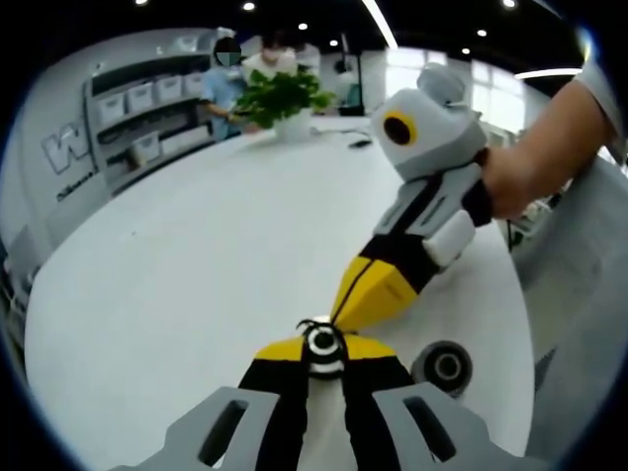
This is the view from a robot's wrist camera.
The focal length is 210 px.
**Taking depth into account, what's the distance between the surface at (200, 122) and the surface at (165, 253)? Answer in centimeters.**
About 267.3 cm.

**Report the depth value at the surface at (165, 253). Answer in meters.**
About 0.237 m.

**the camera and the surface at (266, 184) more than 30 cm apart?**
Yep.

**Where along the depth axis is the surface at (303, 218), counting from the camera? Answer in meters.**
About 0.276 m.

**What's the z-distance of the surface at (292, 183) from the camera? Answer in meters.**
About 0.379 m.

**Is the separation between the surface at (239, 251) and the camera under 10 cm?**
Nope.

